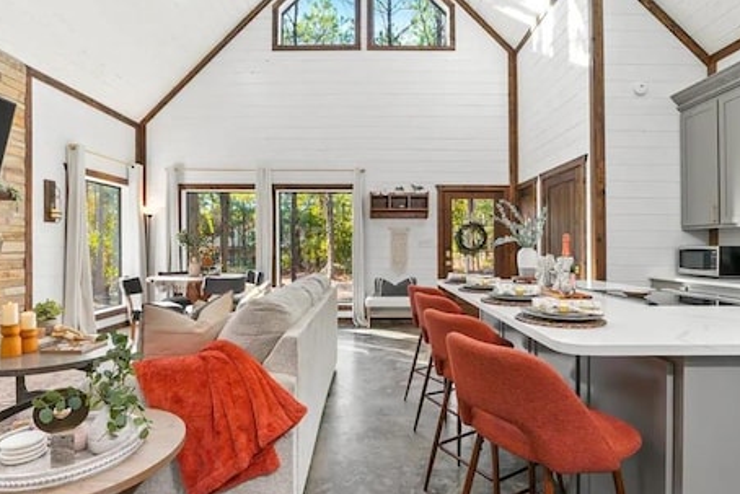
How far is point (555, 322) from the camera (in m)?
1.789
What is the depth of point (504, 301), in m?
2.576
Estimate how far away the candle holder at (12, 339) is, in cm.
288.7
